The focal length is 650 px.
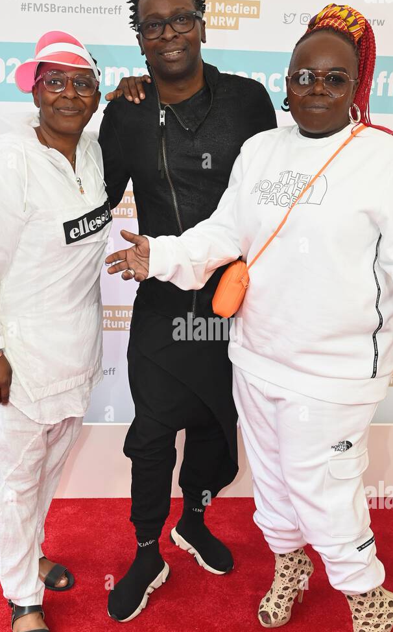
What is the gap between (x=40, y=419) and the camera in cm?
185

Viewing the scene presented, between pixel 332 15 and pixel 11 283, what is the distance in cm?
107

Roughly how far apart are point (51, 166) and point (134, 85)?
39 cm

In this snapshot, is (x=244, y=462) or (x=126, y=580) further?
(x=244, y=462)

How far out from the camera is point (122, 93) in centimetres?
200

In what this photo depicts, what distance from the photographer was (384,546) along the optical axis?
2.55 meters

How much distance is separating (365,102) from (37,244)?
953 millimetres

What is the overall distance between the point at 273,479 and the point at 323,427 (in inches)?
11.5

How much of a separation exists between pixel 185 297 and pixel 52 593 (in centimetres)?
116

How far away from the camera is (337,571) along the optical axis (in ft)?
5.85

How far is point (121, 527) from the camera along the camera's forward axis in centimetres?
265

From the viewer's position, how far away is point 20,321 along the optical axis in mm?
1797

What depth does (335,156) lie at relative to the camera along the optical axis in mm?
1639

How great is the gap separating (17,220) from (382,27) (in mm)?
1870

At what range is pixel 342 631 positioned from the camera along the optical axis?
204 centimetres

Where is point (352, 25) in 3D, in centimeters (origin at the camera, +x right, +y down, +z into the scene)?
(39, -72, 165)

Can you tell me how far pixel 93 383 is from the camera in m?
2.04

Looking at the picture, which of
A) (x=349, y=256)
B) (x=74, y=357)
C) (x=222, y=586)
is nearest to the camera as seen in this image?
(x=349, y=256)

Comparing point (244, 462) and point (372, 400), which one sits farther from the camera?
point (244, 462)

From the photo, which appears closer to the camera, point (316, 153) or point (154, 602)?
point (316, 153)

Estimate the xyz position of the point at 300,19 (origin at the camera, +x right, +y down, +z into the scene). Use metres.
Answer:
(0.42, -1.20, 2.73)

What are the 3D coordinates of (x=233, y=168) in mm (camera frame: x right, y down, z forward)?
(105, -418, 1888)

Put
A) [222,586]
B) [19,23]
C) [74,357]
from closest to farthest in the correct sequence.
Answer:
[74,357] < [222,586] < [19,23]
